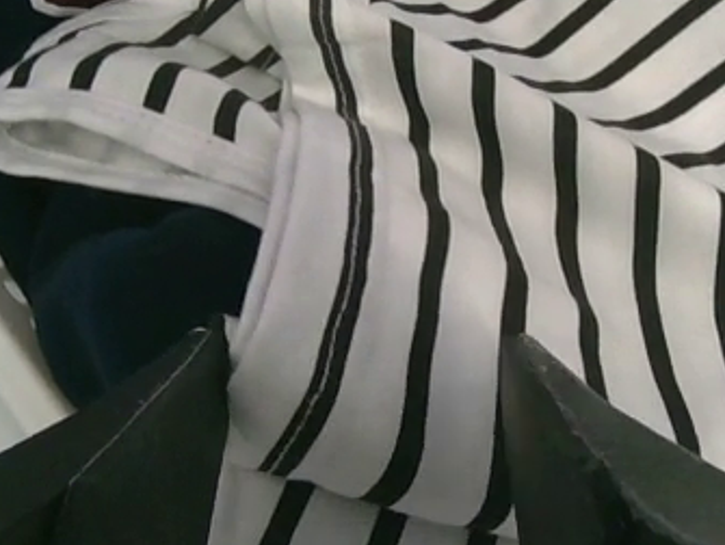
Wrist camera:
distance from camera to the surface at (462, 217)? (Unit: cm) 17.3
How much farther than the surface at (533, 396) is the surface at (3, 221) from the camera? (Unit: cm) 8.2
Need depth of the surface at (340, 11) from the camera. (Unit: cm) 19.4
What's the depth of the surface at (405, 169) in this frame? (Unit: cm) 17.5
The surface at (202, 405) is how far from the camera? (Unit: cm) 13.3
Could you estimate how far the surface at (200, 342) is from the camera? (Unit: cm) 13.9
What's the spatial distance between the surface at (533, 396) and the surface at (202, 405)? (Unit: cm) 5.0
